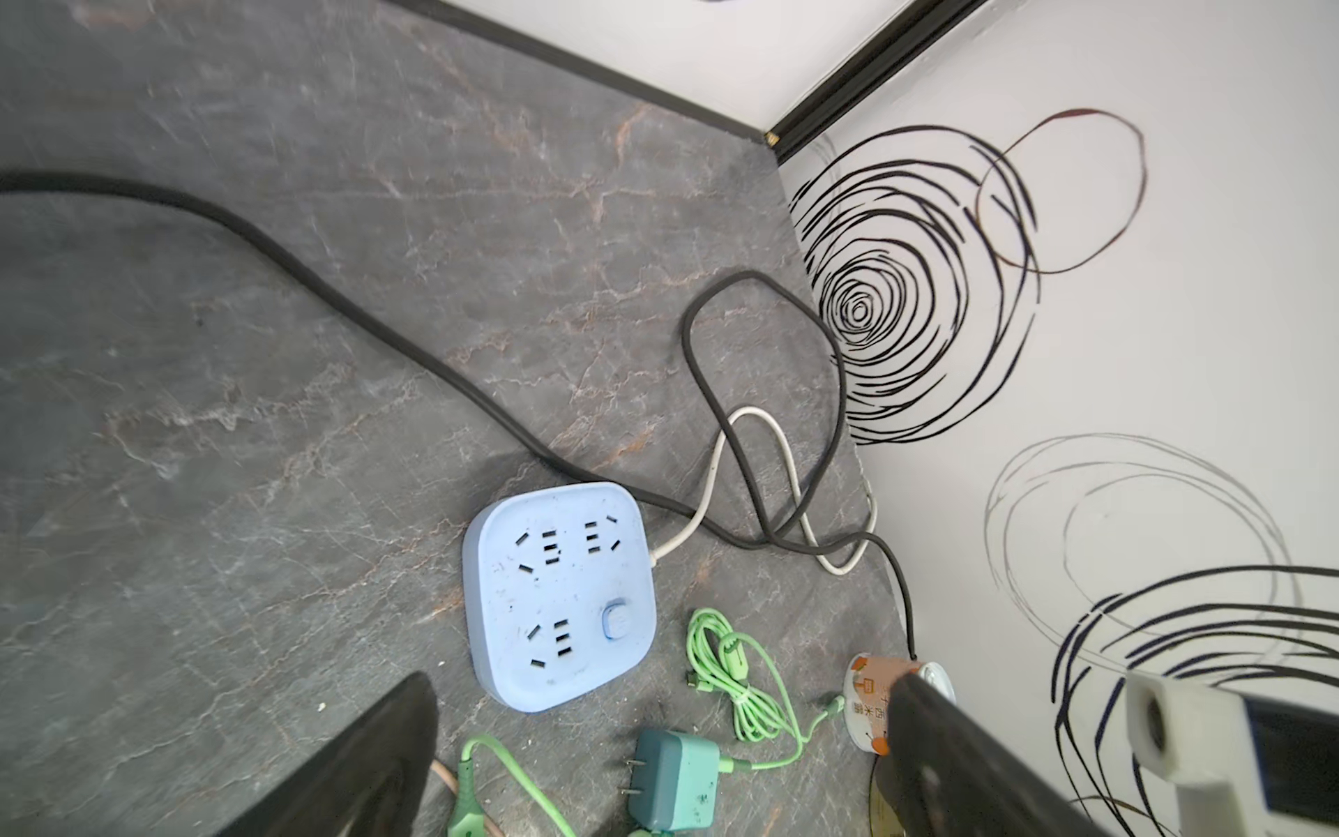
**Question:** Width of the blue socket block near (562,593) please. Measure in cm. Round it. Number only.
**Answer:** 10

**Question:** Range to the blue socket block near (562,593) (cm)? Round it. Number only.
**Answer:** 24

